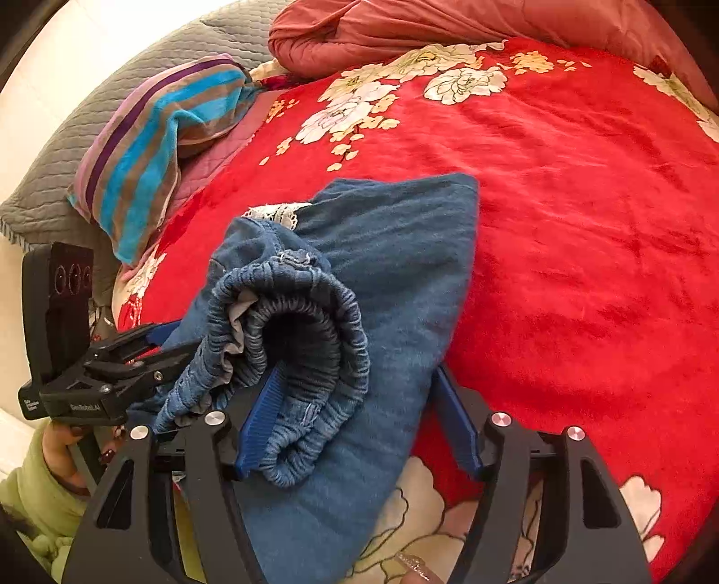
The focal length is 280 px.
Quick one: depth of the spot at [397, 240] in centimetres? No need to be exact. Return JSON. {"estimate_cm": 13}
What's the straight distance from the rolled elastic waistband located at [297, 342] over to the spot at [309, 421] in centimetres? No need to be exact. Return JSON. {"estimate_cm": 3}
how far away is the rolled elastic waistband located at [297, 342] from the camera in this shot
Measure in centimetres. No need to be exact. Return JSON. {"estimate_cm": 11}
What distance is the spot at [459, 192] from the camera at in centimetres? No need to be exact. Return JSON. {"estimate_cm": 12}
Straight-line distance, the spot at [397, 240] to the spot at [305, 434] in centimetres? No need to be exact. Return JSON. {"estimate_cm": 9}
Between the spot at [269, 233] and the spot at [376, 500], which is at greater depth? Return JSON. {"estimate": "spot at [269, 233]"}
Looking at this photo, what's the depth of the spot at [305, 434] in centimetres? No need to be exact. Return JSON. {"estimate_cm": 10}
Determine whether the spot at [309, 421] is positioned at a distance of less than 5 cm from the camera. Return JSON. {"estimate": false}
